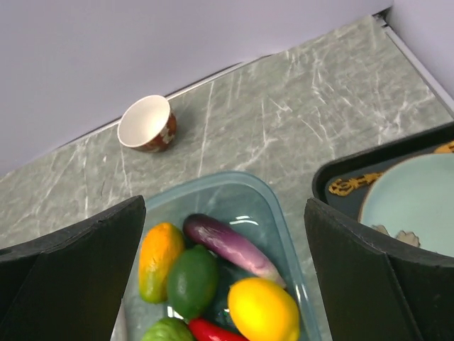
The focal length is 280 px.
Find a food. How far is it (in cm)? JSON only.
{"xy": [163, 245], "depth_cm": 38.2}
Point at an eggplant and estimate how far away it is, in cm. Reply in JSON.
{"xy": [202, 229], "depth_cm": 38.9}
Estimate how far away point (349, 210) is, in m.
0.372
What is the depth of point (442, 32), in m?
0.406
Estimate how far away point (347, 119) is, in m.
0.435
